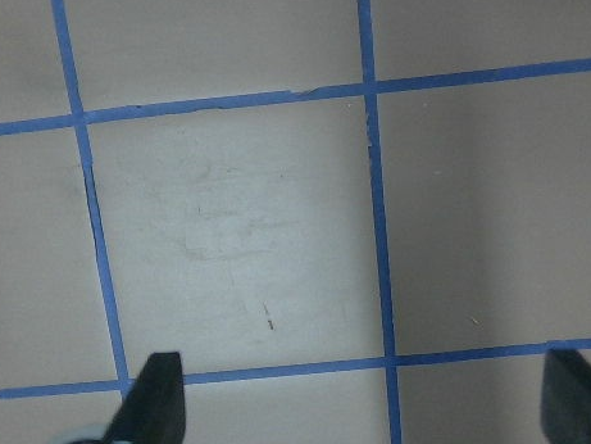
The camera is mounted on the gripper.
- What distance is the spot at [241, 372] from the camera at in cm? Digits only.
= 54.0
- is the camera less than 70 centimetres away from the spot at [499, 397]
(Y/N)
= Y
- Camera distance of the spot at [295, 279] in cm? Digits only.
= 51.8
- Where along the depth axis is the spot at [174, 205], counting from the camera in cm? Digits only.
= 51.0
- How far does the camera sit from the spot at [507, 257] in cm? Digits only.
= 50.3
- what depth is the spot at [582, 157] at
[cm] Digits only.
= 48.1
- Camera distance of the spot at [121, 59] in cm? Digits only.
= 48.5
